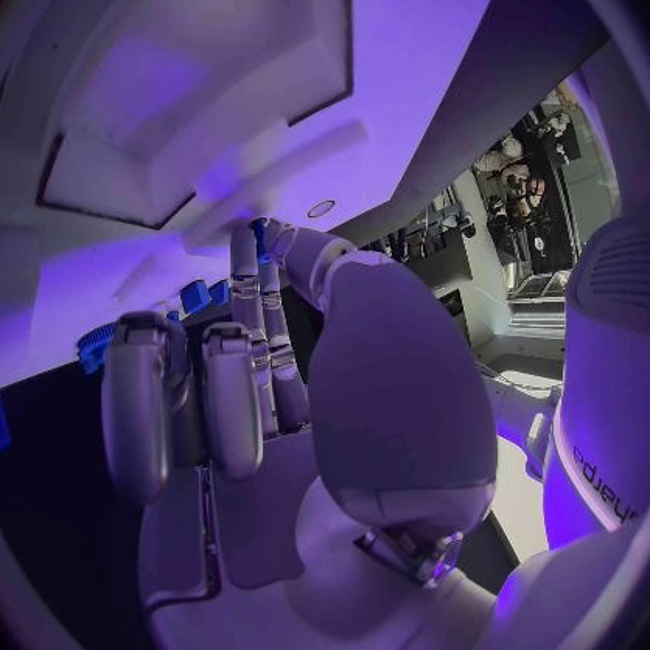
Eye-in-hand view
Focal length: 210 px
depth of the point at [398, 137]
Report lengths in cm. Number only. 10.4
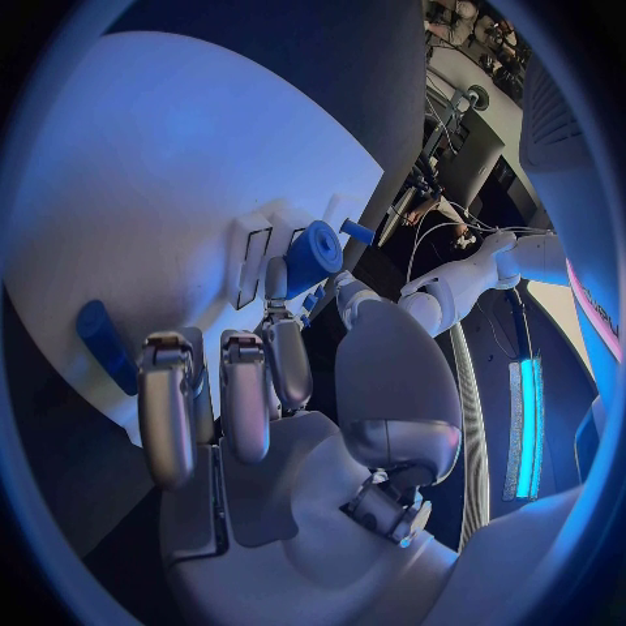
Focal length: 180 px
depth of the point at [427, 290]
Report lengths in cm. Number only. 32.0
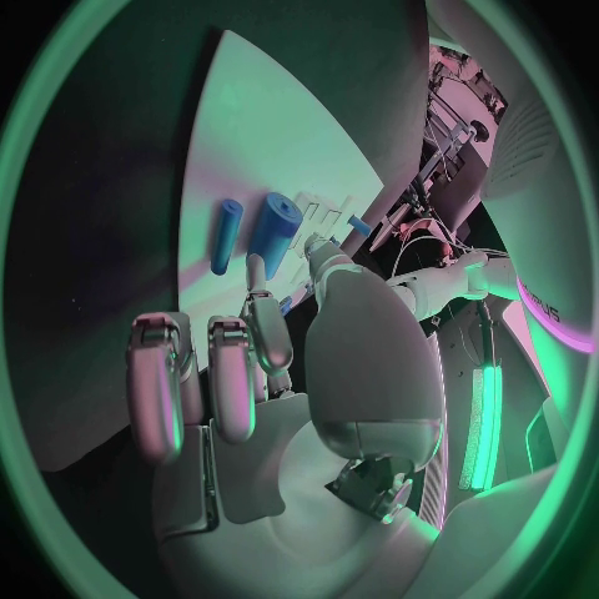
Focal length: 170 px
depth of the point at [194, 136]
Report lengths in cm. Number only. 5.8
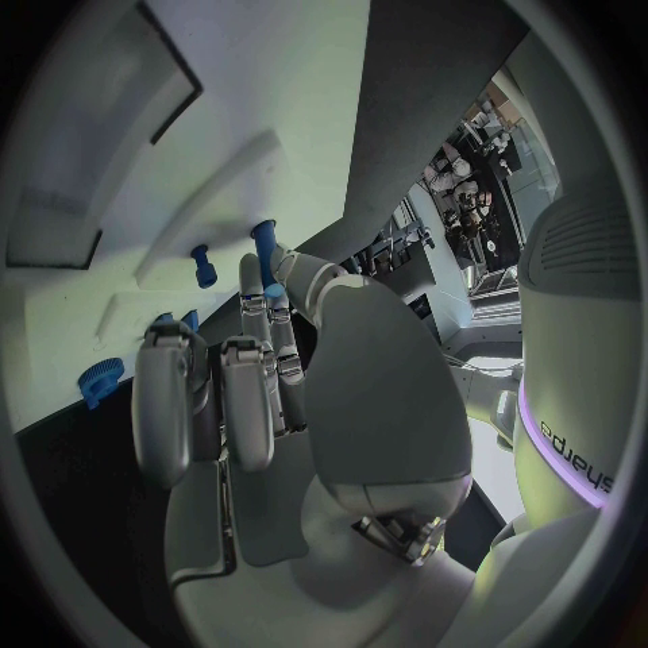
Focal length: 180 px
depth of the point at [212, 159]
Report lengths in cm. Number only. 6.0
